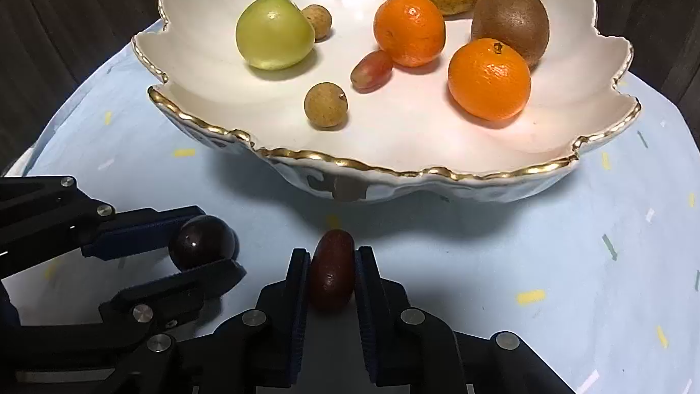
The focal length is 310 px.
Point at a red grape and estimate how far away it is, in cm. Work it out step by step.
Location: (332, 275)
Edges: (332, 229), (332, 314)
Apparent size = 314 - 229 = 85 px
Real size: about 3.3 cm
Distance from the camera = focal length * real size / apparent size = 310 * 3.3 / 85 = 12.0 cm
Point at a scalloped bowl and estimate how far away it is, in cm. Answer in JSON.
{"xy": [398, 176], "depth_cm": 7.8}
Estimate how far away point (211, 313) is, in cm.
11.7
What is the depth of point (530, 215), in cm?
13.0
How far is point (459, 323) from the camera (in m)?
0.108
